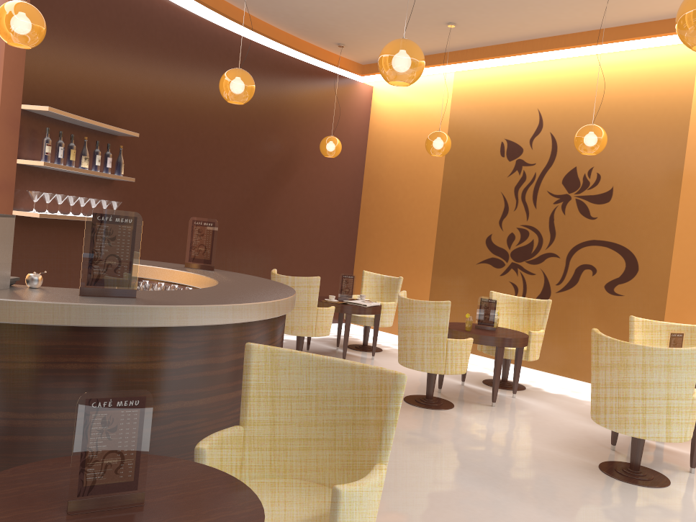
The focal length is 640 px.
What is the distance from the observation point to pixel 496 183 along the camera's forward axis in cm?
827

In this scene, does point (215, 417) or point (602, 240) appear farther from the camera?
point (602, 240)

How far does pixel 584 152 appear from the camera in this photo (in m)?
6.03

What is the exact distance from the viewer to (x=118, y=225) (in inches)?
119

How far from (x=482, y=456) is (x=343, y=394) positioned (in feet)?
7.81

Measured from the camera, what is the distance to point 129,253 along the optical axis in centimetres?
306

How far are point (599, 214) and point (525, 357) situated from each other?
1.88 m

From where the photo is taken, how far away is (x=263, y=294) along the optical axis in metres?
3.84

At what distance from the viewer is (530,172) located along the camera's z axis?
7938 mm

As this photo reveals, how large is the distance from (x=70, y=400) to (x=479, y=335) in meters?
4.15

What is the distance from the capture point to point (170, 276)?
488 centimetres

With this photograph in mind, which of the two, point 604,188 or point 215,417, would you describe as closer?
point 215,417

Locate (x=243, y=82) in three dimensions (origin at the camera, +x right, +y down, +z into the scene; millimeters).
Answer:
(-853, -1459, 5210)

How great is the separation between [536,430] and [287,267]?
14.8 feet

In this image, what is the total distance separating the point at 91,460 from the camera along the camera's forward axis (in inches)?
70.0

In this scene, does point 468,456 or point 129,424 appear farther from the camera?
point 468,456

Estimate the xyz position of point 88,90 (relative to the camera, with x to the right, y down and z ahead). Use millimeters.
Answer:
(-2431, -1596, 5962)

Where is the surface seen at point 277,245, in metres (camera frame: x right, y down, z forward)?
(-0.97, -0.21, 8.80)

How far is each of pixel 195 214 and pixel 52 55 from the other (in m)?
2.54

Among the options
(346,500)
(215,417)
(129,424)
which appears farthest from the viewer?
(215,417)

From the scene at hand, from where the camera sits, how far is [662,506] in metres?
4.07

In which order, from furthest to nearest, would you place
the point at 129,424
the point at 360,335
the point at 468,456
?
the point at 360,335
the point at 468,456
the point at 129,424

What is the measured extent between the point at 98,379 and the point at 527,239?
241 inches
